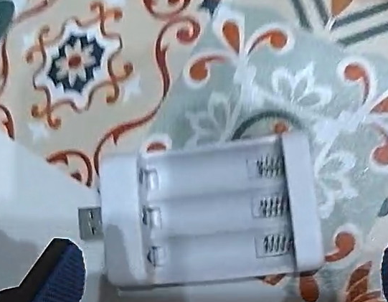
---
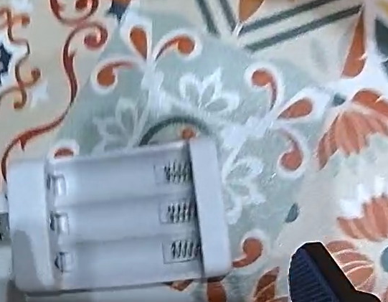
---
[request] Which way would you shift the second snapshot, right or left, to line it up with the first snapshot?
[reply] right
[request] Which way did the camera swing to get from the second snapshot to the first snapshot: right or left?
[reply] left
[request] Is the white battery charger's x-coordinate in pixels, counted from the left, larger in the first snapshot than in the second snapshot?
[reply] yes
